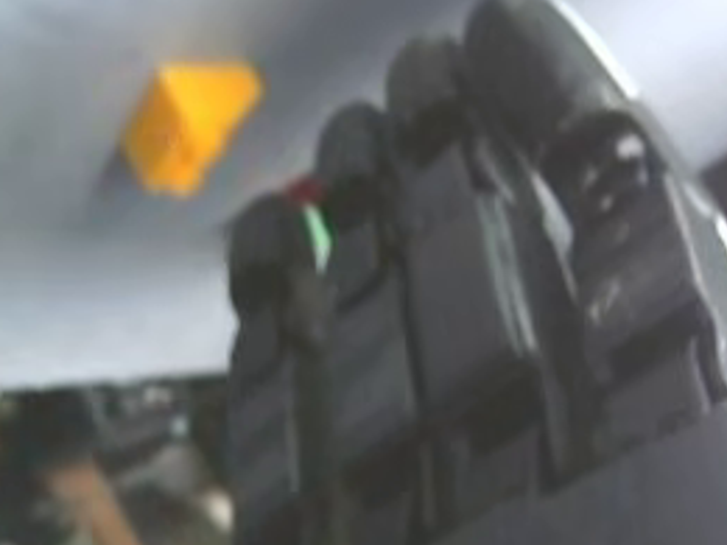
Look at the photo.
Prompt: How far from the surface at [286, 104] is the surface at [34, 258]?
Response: Approximately 10.1 centimeters.

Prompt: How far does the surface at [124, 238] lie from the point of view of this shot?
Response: The surface at [124, 238] sits about 34.1 centimeters away.

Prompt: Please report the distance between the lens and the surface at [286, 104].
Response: Maybe 31.7 centimeters.

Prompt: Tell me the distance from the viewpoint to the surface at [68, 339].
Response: Looks like 39.5 centimeters.

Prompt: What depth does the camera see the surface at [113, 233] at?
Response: Maybe 33.4 centimeters.

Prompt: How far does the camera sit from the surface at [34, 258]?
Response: About 31.8 centimeters.

